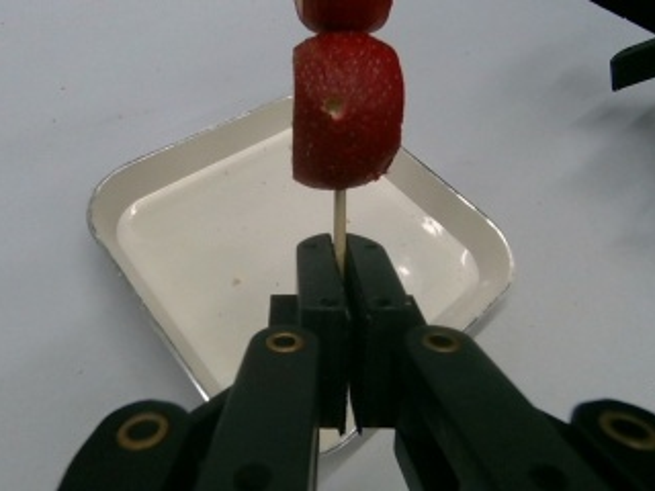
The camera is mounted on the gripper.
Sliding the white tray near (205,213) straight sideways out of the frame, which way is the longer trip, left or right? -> right
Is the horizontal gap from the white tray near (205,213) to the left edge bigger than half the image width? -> no
